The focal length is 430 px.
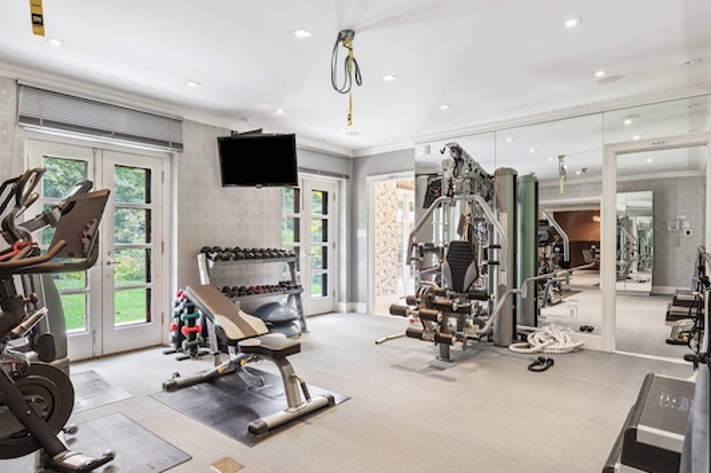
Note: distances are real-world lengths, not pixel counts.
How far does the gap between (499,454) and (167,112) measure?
479cm

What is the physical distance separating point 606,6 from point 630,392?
2.99 meters

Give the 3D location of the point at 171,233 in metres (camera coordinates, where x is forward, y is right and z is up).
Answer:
(5.14, -2.24, 0.04)

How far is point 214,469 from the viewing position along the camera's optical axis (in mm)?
2367

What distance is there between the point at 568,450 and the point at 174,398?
2.85 metres

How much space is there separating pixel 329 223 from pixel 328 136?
154 centimetres

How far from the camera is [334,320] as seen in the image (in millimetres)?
6819

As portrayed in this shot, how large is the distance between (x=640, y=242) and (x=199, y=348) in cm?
740

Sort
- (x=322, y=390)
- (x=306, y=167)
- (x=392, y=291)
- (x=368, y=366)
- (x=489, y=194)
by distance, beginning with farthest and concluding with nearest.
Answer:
1. (x=392, y=291)
2. (x=306, y=167)
3. (x=489, y=194)
4. (x=368, y=366)
5. (x=322, y=390)

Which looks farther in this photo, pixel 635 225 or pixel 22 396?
pixel 635 225

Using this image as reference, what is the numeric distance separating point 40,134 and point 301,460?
3.98 m

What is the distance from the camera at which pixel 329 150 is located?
726 centimetres

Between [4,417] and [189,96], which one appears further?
[189,96]

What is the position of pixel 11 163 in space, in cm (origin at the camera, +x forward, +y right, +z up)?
(381, -316, 67)

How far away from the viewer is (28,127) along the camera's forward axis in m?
3.93

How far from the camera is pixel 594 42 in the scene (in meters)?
3.57

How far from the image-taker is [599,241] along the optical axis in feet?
17.1

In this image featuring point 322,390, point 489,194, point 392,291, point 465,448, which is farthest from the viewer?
point 392,291

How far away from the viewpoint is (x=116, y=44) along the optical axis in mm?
3439

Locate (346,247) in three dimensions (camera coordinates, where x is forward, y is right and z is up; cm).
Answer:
(757, -17, -20)

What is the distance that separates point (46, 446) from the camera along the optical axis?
2.25 m

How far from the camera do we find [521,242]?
5568 mm
